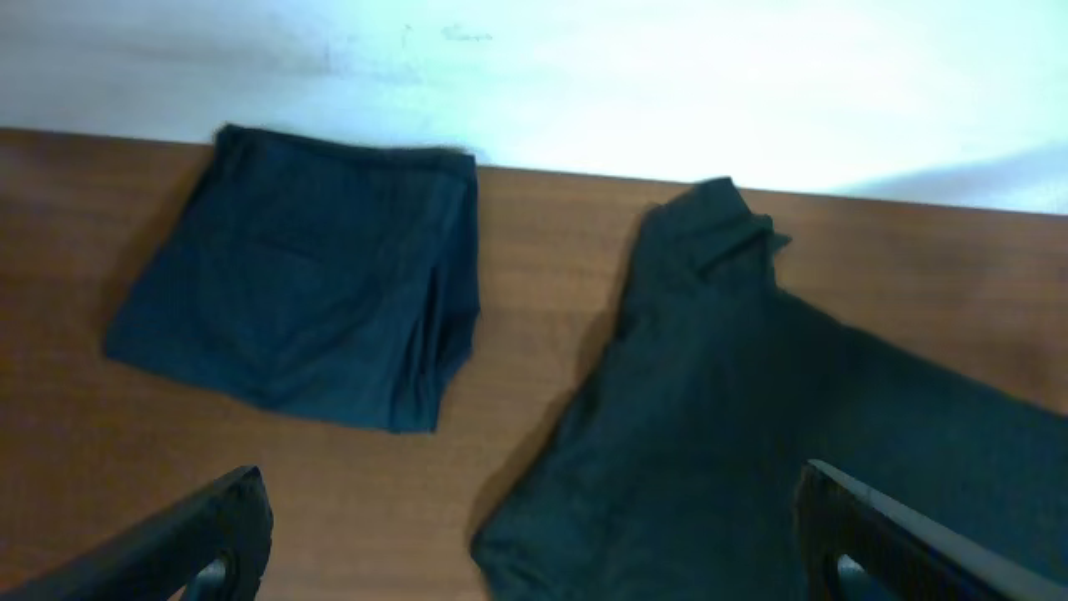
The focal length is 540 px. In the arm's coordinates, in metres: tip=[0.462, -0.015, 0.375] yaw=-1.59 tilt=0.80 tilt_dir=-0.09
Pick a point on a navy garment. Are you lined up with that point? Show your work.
Navy garment: at (302, 306)
Where the gripper would land if lowered vertically: (498, 495)
Error right in the picture ≈ -0.172 m
Error up in the picture ≈ 0.149 m
Picture right, in the arm's axes = (cos(yaw), sin(yaw)) = (cos(-1.59), sin(-1.59)) = (-0.019, -1.000)
Picture up, in the arm's axes = (-sin(yaw), cos(yaw)) = (1.000, -0.019)
Move = error right × picture right + error up × picture up = -0.172 × (-0.019, -1.000) + 0.149 × (1.000, -0.019) = (0.152, 0.169) m
Target = tip + move = (0.462, -0.015) + (0.152, 0.169) = (0.614, 0.154) m
Length of the move = √(0.152² + 0.169²) = 0.227 m
Lined up (within 0.02 m)? 0.227 ≥ 0.02, so no
